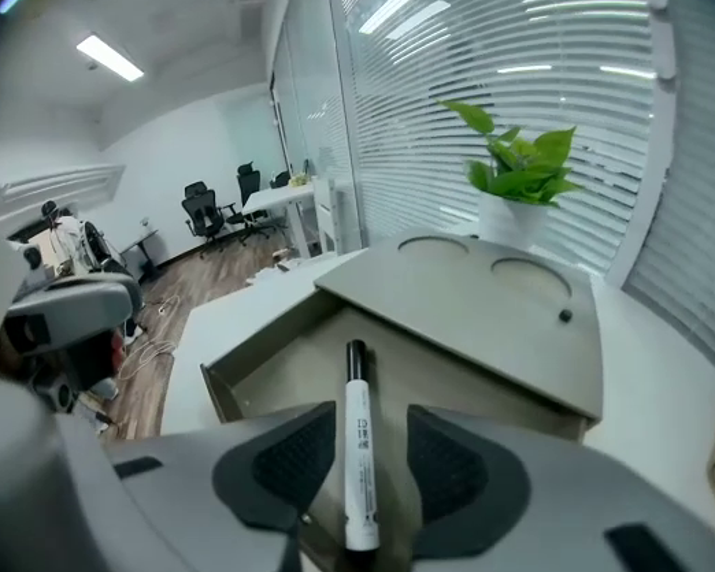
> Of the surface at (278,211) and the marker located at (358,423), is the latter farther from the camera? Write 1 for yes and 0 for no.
0
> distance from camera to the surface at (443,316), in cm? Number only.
13.7
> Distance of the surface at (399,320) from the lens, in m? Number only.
0.141
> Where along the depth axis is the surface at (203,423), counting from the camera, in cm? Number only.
13.7
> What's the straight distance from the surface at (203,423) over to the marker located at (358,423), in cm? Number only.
14.5
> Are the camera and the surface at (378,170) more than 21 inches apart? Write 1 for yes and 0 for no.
1
